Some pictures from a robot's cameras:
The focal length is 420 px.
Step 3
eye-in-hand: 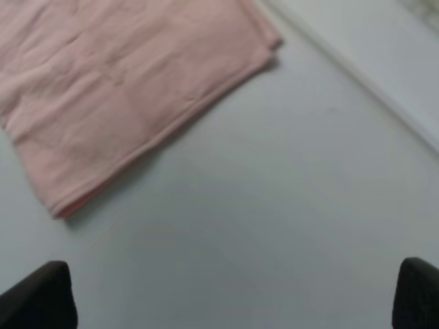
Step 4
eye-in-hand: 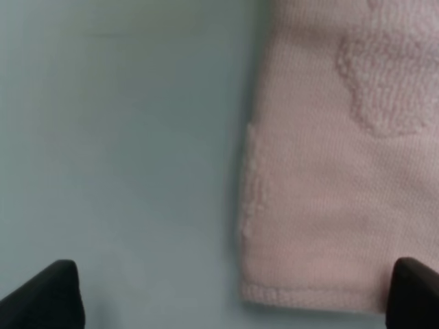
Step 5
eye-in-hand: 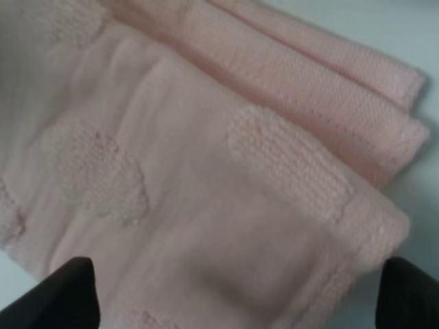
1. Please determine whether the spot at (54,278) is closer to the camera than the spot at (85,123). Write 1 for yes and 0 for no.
1
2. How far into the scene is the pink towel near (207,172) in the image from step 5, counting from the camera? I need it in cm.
roughly 12.6cm
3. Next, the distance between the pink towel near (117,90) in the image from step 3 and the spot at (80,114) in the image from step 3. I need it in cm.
roughly 4.1cm
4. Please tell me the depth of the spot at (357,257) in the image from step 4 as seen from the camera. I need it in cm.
roughly 12.3cm
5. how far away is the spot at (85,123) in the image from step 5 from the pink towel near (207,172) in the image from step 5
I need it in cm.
roughly 4.4cm
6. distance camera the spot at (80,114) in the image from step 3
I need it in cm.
roughly 34.0cm
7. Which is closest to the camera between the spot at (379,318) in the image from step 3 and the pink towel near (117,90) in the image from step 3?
the spot at (379,318) in the image from step 3
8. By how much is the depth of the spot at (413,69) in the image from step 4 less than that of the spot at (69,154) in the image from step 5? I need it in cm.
3.1cm
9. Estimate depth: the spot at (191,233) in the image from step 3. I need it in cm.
roughly 30.7cm
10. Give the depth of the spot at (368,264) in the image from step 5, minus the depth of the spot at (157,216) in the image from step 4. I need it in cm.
-2.1cm
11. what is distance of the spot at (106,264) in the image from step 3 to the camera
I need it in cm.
roughly 33.0cm
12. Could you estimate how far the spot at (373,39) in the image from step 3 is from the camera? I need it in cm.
roughly 27.4cm
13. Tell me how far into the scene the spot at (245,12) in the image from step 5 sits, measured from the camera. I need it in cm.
roughly 12.3cm
